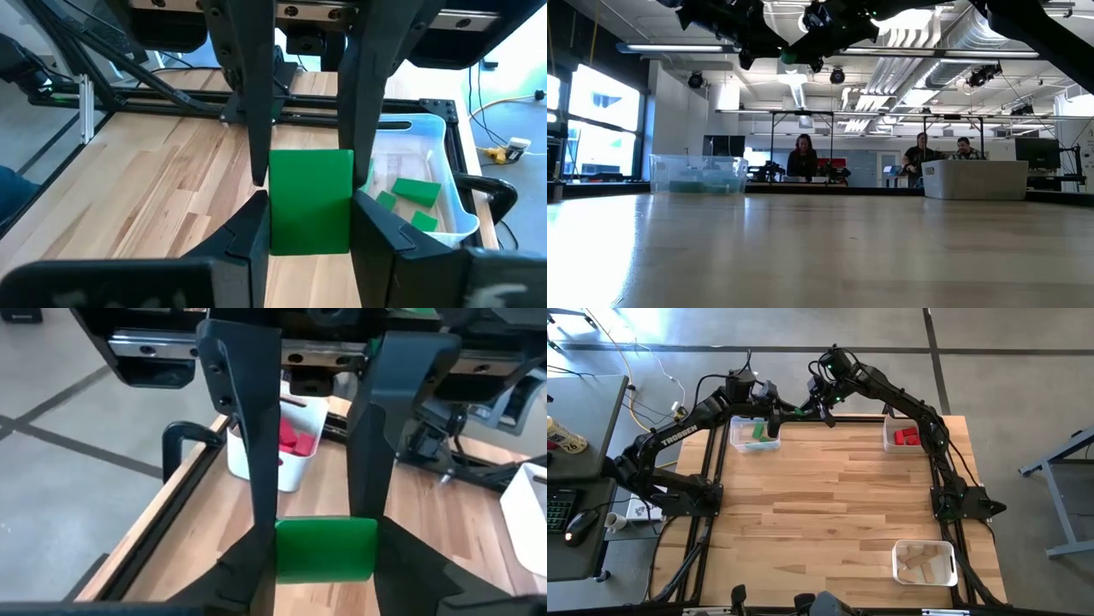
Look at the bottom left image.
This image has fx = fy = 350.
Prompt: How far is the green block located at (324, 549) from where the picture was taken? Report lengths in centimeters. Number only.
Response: 9.5

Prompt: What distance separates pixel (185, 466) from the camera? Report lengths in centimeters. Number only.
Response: 55.3

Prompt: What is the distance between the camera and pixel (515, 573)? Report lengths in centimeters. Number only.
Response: 50.7

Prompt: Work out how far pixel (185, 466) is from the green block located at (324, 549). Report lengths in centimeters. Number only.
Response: 48.3

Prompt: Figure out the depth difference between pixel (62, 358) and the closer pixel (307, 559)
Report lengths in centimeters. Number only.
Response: 239.2

